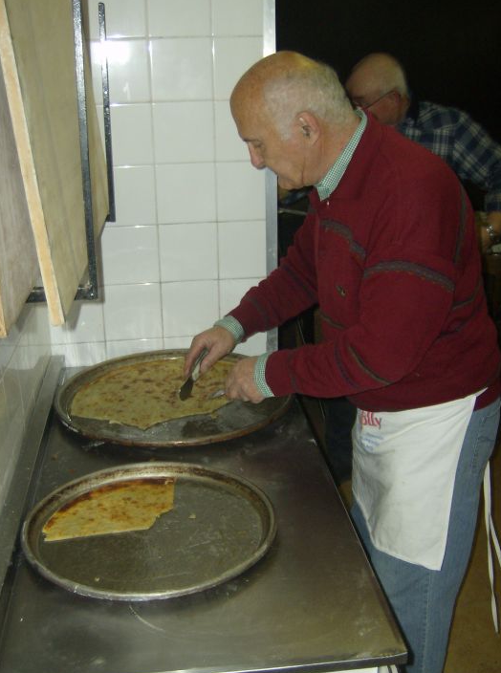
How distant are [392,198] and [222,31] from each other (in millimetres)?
925

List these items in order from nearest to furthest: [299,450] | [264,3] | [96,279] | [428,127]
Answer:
[96,279] < [299,450] < [264,3] < [428,127]

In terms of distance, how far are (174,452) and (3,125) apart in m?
0.79

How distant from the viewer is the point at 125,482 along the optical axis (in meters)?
1.33

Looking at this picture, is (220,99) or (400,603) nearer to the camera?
(400,603)

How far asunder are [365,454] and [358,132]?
70 centimetres

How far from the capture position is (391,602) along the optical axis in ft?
4.86

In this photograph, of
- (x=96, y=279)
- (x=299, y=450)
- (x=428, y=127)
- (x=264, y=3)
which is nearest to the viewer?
(x=96, y=279)

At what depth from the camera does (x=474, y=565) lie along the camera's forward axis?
2458 mm

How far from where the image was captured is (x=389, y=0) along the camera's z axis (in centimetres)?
428

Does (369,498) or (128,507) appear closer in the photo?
(128,507)

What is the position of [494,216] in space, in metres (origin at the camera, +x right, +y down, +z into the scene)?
(1.00, -0.49, 2.76)

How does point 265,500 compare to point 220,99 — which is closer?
point 265,500

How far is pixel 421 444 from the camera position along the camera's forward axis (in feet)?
4.54

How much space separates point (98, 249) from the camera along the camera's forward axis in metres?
1.93

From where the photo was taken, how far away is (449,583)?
1.46m

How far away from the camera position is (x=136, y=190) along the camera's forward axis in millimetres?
1940

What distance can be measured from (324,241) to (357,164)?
0.16m

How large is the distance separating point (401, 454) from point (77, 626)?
739mm

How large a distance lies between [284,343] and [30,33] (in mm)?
3044

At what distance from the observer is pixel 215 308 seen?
208cm

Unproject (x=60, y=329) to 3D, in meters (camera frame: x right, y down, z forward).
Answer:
(-0.56, -0.02, 2.00)

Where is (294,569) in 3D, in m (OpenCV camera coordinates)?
(0.07, 0.37, 1.07)
